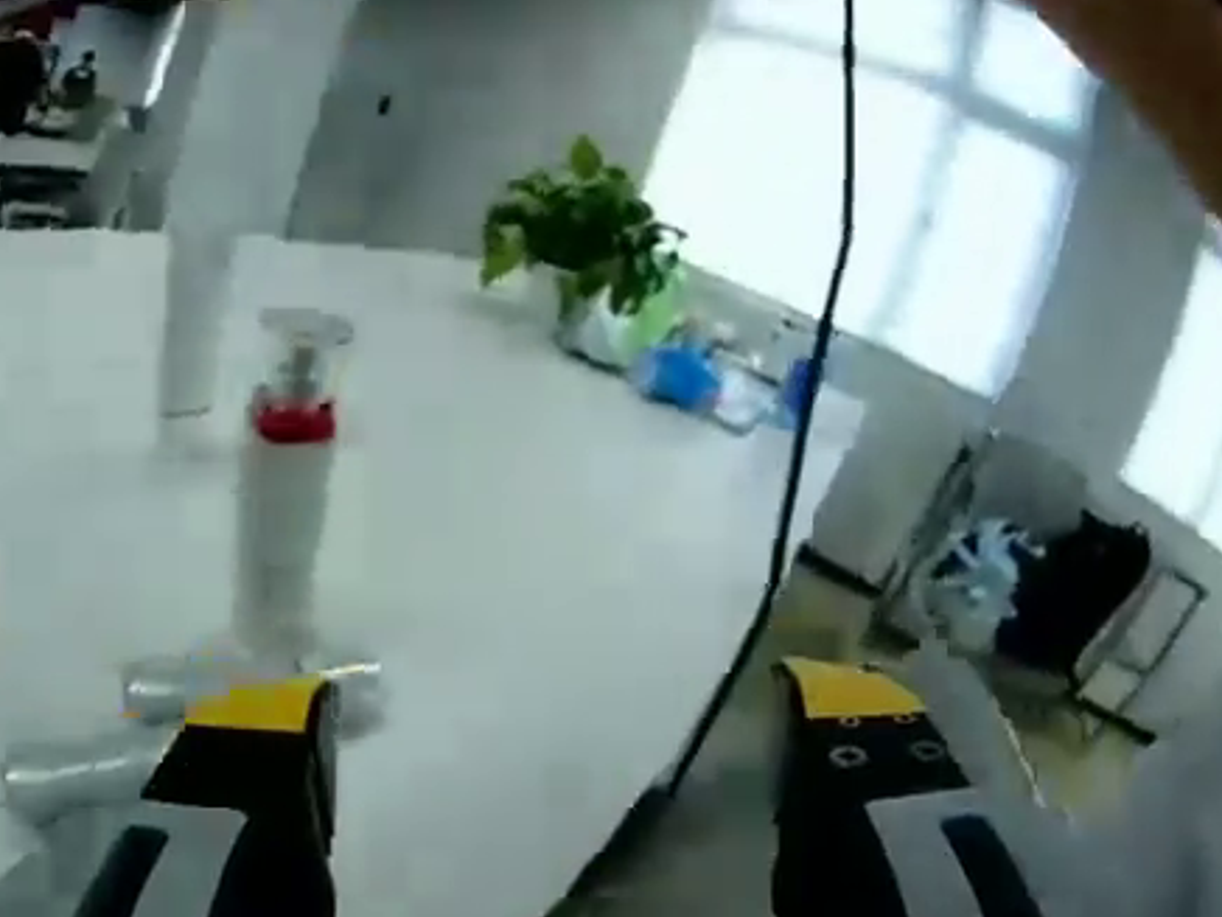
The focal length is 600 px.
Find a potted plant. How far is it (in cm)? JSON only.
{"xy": [578, 220], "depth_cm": 101.9}
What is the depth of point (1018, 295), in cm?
167.3
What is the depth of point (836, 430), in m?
1.169
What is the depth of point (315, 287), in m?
0.904
